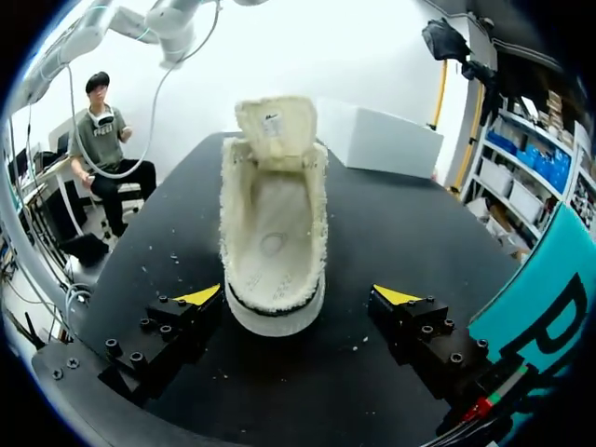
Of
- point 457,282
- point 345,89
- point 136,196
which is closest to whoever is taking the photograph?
point 457,282

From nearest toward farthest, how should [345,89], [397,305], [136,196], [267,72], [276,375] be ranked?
[397,305] < [276,375] < [267,72] < [345,89] < [136,196]

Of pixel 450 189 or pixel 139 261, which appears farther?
pixel 450 189

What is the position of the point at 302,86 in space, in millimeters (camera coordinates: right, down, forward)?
(25, -1062, 1290)

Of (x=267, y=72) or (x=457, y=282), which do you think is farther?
(x=267, y=72)

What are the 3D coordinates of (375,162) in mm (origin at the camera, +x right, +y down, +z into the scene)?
(184, -141, 434)

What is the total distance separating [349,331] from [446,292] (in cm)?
12.8

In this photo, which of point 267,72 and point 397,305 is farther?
point 267,72

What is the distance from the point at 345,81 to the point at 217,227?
5.380ft

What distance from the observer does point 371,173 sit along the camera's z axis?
42.0 cm

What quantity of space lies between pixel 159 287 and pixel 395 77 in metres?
1.995

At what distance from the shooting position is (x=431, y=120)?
1.496m

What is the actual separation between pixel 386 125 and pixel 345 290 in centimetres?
38.4

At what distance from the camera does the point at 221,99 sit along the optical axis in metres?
1.260

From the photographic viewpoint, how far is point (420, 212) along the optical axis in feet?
0.988

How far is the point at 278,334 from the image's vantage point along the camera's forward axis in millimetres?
121

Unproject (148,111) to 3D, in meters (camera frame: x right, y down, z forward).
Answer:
(-1.307, -0.954, 1.131)

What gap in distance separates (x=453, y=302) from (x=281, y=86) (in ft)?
5.339

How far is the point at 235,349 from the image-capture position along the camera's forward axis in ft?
0.370

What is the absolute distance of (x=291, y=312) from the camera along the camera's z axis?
10.3cm

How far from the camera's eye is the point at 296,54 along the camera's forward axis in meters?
1.119

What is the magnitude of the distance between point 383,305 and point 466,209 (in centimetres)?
44.8

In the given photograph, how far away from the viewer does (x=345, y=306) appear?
15.2 centimetres
